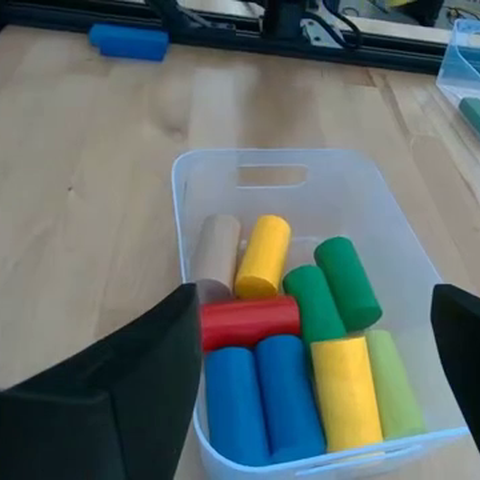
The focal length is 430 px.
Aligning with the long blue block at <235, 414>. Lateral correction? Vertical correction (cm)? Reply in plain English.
Go 3.2 cm to the left and 10.4 cm down.
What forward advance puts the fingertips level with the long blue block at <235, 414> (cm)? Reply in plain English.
It's 7.7 cm.
